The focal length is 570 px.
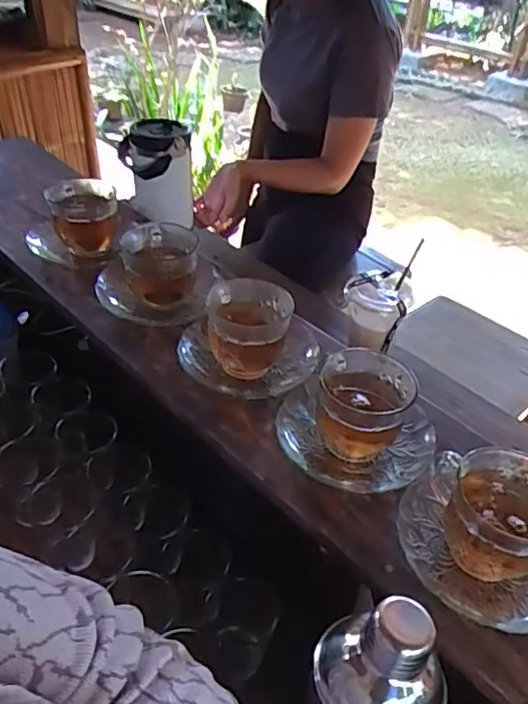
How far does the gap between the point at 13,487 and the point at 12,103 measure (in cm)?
103.0

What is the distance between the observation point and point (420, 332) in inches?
43.81

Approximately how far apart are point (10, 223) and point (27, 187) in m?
0.09

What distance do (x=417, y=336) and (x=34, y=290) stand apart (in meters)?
0.69

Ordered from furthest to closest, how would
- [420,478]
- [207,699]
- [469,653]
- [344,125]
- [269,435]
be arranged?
[344,125] > [269,435] > [420,478] > [469,653] > [207,699]

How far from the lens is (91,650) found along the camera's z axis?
11.92 inches

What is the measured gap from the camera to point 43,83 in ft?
4.68

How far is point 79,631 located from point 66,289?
42.9 cm

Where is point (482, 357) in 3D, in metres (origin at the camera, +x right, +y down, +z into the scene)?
(0.404, 0.010, 1.048)

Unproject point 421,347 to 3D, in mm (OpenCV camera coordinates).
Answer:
(303, -7, 1094)

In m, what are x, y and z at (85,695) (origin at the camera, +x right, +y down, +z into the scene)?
(-0.094, 0.182, 0.294)

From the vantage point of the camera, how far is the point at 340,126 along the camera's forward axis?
1078 mm

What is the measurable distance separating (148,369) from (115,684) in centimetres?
30.5

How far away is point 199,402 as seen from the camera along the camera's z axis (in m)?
0.53

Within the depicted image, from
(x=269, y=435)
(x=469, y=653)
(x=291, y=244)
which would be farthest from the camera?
(x=291, y=244)

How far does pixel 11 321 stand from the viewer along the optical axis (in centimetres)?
67.7

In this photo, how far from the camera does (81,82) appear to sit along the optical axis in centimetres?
147.4

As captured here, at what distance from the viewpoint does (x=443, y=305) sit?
1.17 metres

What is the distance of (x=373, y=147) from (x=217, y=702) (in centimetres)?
107.7

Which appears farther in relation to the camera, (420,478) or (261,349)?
(261,349)

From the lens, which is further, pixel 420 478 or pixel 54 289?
pixel 54 289

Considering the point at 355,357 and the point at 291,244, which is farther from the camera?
the point at 291,244

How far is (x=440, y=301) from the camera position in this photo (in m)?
1.20
